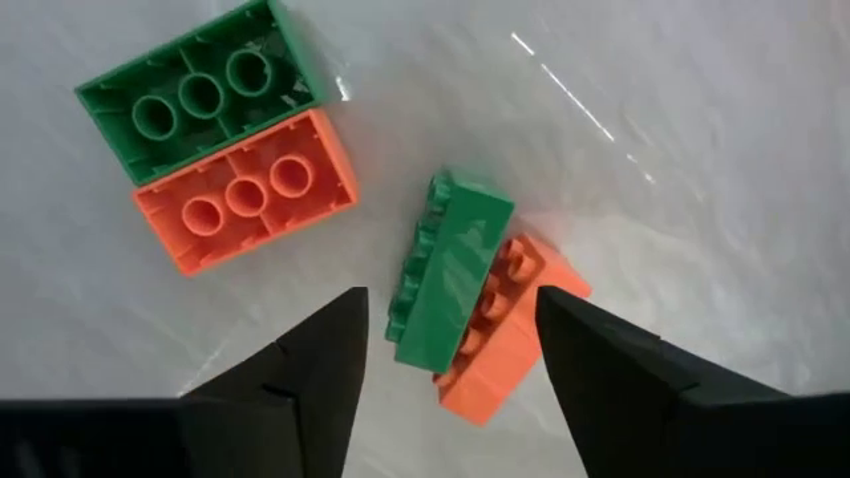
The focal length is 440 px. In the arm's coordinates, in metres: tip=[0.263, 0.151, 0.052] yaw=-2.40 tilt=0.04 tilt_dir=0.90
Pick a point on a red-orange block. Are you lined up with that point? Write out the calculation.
Red-orange block: at (511, 332)
Going straight down, the gripper lands at: (460, 268)
Error right in the picture ~ 0.017 m
Error up in the picture ~ -0.024 m
Picture right, in the arm's axes = (cos(yaw), sin(yaw)) = (cos(-2.40), sin(-2.40)) = (-0.737, -0.675)
Picture up, in the arm's axes = (-sin(yaw), cos(yaw)) = (0.675, -0.737)
Move = error right * picture right + error up * picture up = 0.017 * (-0.737, -0.675) + (-0.024) * (0.675, -0.737) = (-0.029, 0.006) m
Target = tip + move = (0.263, 0.151) + (-0.029, 0.006) = (0.234, 0.157) m
Distance to move = sqrt((-0.029)**2 + 0.006**2) = 0.030 m
Lined up (within 0.02 m)? 0.030 >= 0.02, so no
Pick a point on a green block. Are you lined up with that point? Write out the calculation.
Green block: at (445, 274)
Going straight down, the gripper lands at: (460, 268)
Error right in the picture ~ -0.005 m
Error up in the picture ~ -0.002 m
Picture right, in the arm's axes = (cos(yaw), sin(yaw)) = (cos(-2.40), sin(-2.40)) = (-0.737, -0.675)
Picture up, in the arm's axes = (-sin(yaw), cos(yaw)) = (0.675, -0.737)
Move = error right * picture right + error up * picture up = -0.005 * (-0.737, -0.675) + (-0.002) * (0.675, -0.737) = (0.002, 0.005) m
Target = tip + move = (0.263, 0.151) + (0.002, 0.005) = (0.265, 0.156) m
Distance to move = sqrt(0.002**2 + 0.005**2) = 0.005 m
Lined up (within 0.02 m)? 0.005 < 0.02, so yes
